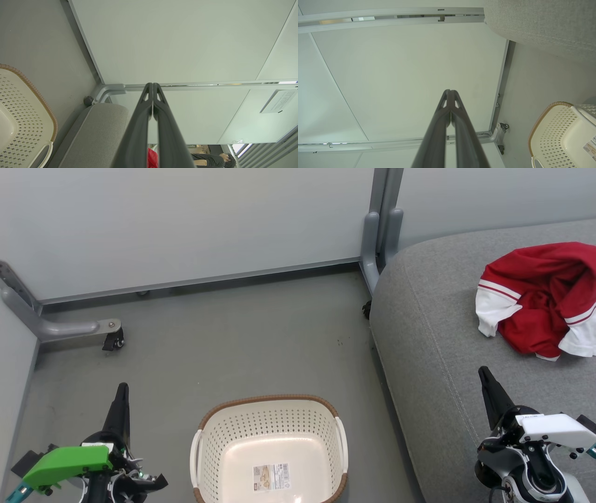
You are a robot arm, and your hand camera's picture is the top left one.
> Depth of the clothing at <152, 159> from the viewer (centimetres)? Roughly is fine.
~54 cm
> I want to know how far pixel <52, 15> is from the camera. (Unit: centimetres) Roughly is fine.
~54 cm
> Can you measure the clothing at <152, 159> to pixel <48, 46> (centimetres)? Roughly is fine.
~74 cm
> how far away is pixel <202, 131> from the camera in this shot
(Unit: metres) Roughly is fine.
~1.22 m
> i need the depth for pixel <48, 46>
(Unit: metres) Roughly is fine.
~0.52 m
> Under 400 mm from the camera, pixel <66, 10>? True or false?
False
